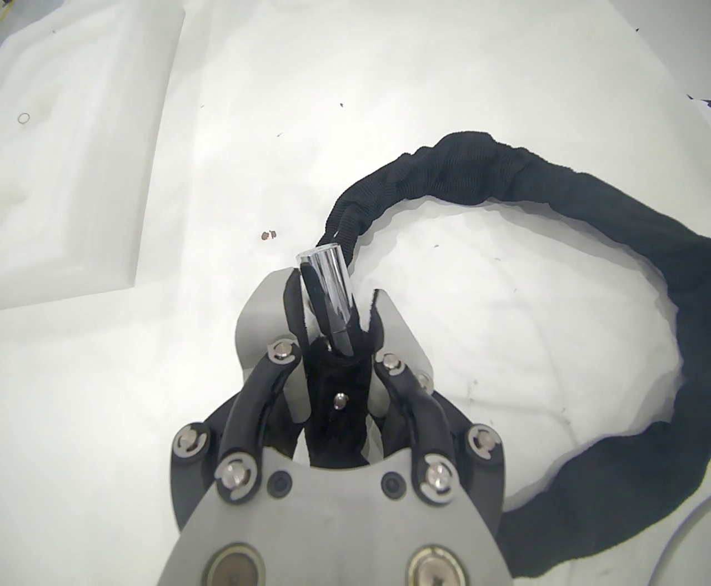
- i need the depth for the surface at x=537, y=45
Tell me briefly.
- The surface at x=537, y=45 sits 0.17 metres from the camera.
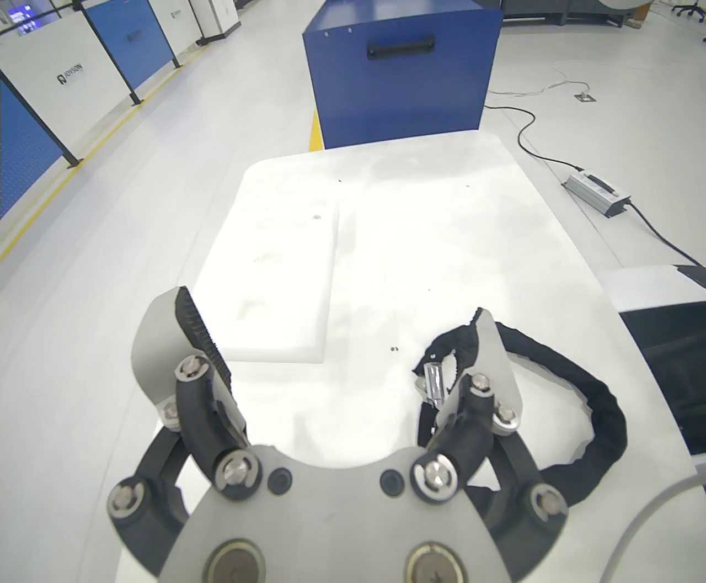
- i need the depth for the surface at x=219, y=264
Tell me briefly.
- The surface at x=219, y=264 sits 0.42 metres from the camera.
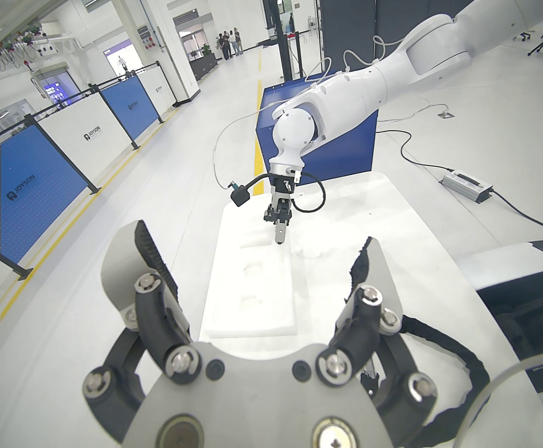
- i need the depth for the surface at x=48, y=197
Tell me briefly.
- The surface at x=48, y=197 sits 2.39 metres from the camera.
